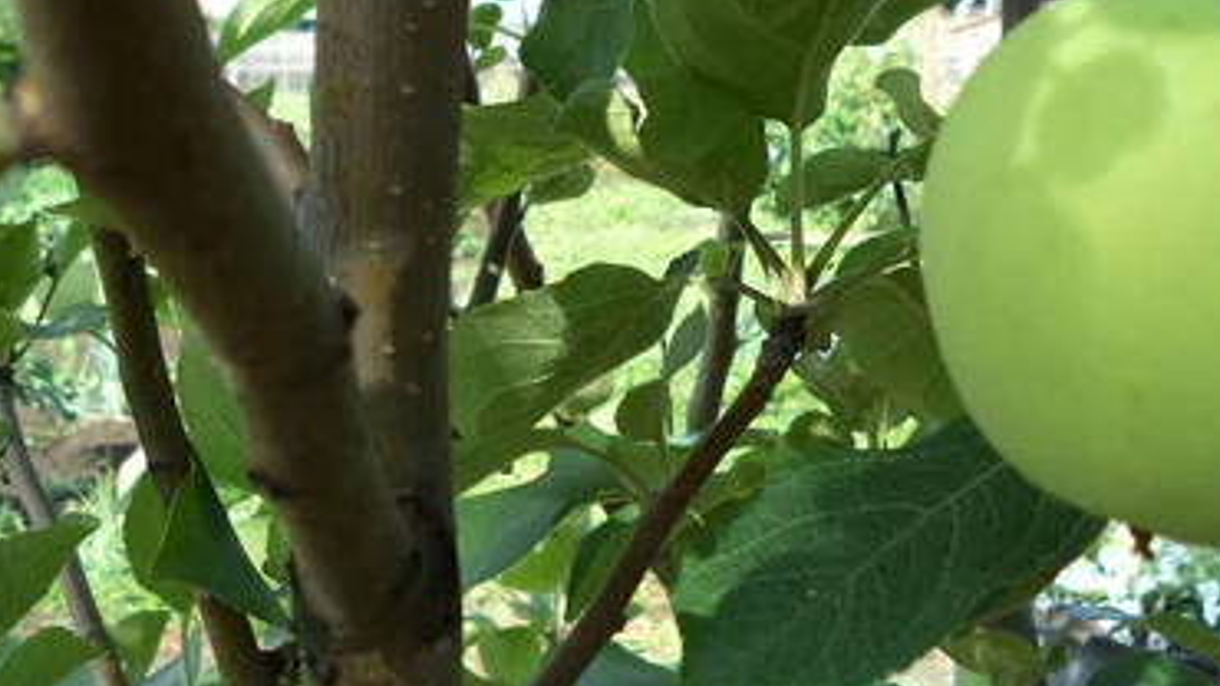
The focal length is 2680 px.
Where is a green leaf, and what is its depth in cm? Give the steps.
Pixel: (858, 575)
Endpoints: (684, 664), (1030, 486)
Size in the image = √((1030 - 684)² + (664 - 486)²) = 389 px
Actual size ≈ 5.3 cm
Distance from the camera = focal length × actual size / size in the image = 2680 × 5.3 / 389 = 36.5 cm
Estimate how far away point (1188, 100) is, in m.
0.291
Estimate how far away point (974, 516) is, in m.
0.366
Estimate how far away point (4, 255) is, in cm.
47.3
